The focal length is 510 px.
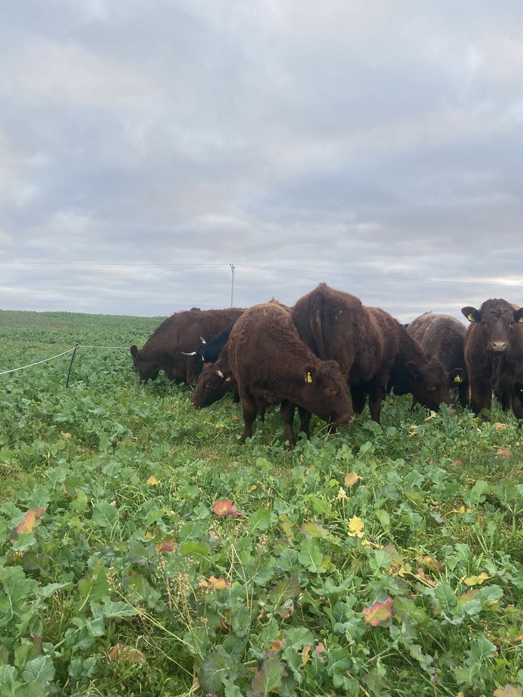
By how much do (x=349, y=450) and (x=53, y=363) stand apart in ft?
35.4

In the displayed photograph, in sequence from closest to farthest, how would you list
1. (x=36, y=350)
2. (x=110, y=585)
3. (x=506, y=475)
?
(x=110, y=585), (x=506, y=475), (x=36, y=350)

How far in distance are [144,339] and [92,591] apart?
97.2 ft

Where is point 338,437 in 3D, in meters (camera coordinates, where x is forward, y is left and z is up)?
(7.83, -1.19, -1.39)

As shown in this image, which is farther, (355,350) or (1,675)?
(355,350)

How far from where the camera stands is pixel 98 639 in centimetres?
256

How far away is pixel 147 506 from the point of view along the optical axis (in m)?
4.02

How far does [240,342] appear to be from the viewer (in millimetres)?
8955

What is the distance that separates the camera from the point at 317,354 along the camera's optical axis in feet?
30.5

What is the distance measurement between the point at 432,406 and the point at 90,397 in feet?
23.6

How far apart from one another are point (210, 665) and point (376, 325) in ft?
29.2

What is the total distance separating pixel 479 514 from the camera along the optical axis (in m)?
4.27

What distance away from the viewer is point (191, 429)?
28.1 ft

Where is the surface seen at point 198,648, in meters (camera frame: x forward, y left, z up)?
(2.43, 0.31, -1.47)

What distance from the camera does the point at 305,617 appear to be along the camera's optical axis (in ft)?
9.45

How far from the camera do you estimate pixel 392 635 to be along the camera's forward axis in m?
2.57

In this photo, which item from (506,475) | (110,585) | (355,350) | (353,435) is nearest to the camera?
(110,585)

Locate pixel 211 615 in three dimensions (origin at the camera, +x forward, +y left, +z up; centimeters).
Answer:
(266, 27, -143)

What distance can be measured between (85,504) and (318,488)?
7.07 ft

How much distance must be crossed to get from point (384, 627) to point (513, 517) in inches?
82.6

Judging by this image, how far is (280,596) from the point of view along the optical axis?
280cm

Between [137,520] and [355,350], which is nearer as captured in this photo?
[137,520]
